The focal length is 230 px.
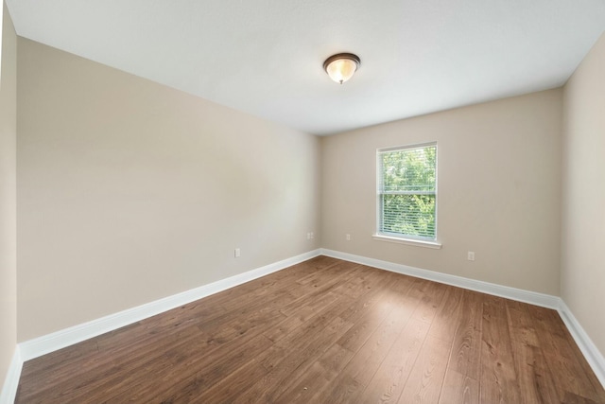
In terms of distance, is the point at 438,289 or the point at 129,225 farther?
the point at 438,289

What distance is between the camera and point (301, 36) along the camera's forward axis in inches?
67.5

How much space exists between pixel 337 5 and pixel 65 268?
9.46 ft

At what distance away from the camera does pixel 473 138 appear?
2959mm

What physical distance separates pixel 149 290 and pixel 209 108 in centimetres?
217

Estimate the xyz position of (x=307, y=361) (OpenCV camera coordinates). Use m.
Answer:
(0.04, 1.20, 1.73)

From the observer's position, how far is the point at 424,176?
3426mm

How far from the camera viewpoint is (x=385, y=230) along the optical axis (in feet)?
12.8

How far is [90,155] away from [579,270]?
4.44 meters

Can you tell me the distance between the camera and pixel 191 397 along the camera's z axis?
4.70ft

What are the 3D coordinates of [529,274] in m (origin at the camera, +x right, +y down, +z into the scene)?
(2.62, 0.84, 2.64)

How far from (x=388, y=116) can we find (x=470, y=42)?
1664mm

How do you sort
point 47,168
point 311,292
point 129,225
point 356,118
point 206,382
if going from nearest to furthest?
point 206,382 → point 47,168 → point 129,225 → point 311,292 → point 356,118

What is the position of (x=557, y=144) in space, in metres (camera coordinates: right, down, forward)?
(2.77, -0.63, 2.49)

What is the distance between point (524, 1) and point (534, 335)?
2.58m

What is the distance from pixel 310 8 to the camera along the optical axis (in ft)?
4.79

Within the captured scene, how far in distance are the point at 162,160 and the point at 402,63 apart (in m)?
2.54

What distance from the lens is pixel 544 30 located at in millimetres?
1630

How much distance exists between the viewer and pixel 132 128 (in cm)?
224

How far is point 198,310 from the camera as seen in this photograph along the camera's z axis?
2.49 m

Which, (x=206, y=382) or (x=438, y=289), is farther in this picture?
(x=438, y=289)

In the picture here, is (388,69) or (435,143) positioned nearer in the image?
(388,69)

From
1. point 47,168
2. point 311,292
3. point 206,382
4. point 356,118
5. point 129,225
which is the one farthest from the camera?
point 356,118
